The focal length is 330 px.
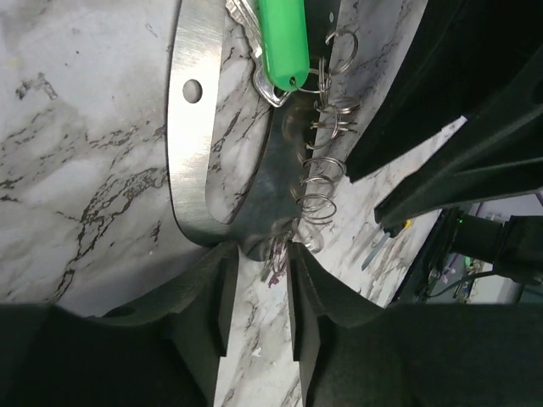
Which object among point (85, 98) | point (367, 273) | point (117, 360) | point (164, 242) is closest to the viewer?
point (117, 360)

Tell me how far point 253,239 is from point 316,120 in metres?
0.071

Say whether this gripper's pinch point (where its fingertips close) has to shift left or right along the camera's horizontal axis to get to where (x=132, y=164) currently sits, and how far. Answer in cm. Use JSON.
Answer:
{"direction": "left", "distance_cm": 4.0}

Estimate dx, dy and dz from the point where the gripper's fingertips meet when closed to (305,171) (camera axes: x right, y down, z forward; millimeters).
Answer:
(24, -39, 34)

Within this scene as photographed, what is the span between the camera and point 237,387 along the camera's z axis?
0.190 meters

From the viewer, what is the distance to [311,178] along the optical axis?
7.39 inches

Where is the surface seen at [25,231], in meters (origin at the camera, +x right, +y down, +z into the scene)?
(-0.069, 0.006, 0.091)

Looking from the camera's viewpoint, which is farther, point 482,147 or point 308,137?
point 308,137

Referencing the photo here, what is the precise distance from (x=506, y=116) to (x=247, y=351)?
0.167m

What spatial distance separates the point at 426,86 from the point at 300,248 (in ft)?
0.320

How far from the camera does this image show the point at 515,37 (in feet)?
0.455

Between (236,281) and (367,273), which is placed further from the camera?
(367,273)

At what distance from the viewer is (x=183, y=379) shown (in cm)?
7.4

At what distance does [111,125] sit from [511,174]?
174 millimetres

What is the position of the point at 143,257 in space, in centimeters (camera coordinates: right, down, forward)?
(-4.8, 1.8, 12.1)

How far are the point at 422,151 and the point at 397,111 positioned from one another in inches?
7.31

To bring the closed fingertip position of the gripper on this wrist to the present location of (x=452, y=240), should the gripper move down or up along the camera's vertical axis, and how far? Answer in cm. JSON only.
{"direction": "down", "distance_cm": 3.0}

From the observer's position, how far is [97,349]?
45 mm

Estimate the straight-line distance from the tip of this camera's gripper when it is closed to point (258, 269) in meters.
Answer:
0.029

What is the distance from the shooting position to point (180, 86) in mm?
114

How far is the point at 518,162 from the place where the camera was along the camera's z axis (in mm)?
138

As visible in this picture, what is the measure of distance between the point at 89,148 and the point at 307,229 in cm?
13.2

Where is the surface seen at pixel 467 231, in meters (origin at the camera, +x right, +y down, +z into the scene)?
(0.283, 0.034, 0.484)

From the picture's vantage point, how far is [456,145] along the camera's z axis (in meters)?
0.137

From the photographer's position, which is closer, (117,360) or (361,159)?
(117,360)

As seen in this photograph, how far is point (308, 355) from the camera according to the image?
2.97 inches

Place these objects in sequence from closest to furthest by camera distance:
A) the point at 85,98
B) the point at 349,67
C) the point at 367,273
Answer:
the point at 85,98, the point at 349,67, the point at 367,273
